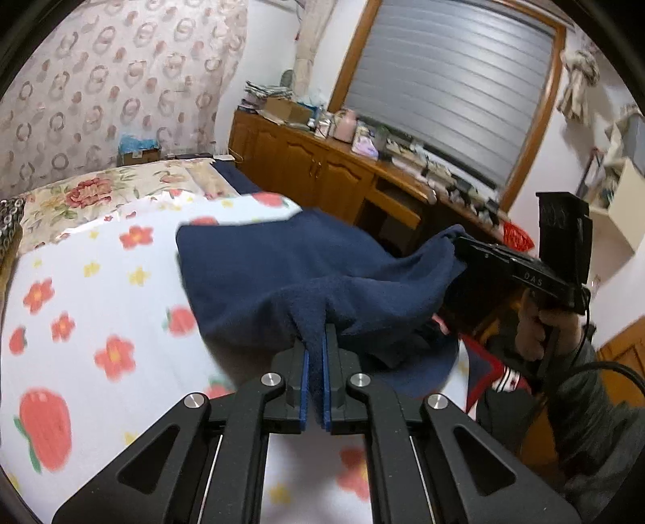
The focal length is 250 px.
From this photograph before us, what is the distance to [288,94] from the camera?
170.8 cm

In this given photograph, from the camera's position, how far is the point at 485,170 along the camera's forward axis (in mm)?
1176

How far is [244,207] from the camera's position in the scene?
424 millimetres

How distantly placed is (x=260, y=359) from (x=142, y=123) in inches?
80.84

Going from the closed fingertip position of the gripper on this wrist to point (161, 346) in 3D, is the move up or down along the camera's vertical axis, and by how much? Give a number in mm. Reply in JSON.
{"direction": "down", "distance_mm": 36}

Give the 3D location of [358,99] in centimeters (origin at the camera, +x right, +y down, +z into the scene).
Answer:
(33.1, -131.0, 155.7)

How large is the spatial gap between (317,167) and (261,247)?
4.303 feet

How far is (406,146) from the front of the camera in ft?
4.85

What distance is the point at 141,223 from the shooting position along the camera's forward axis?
30.5cm

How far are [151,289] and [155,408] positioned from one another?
136mm

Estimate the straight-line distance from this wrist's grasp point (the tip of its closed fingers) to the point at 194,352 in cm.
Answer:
14.0

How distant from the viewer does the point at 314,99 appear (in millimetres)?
1682

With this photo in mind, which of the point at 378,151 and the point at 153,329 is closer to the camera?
the point at 153,329

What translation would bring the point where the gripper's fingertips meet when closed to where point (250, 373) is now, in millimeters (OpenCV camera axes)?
(-59, 59, 78)

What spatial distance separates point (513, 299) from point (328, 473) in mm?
861

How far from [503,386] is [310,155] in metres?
1.54

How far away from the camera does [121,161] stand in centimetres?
125.8

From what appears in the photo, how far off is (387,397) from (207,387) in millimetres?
174

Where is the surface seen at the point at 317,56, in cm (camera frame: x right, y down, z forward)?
(1.5, -181.1, 152.5)

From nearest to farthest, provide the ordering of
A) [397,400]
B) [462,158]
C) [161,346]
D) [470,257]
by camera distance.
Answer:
[397,400] < [161,346] < [470,257] < [462,158]

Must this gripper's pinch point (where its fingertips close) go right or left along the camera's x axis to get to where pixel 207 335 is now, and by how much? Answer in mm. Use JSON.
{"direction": "left", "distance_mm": 103}

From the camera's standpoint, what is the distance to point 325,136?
4.871 feet

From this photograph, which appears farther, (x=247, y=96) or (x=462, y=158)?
(x=247, y=96)

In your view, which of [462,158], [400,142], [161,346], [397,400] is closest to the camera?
[397,400]

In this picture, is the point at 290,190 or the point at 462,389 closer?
the point at 462,389

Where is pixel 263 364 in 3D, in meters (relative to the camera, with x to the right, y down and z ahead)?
(-0.049, 0.088, 0.220)

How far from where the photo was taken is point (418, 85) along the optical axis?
4.032ft
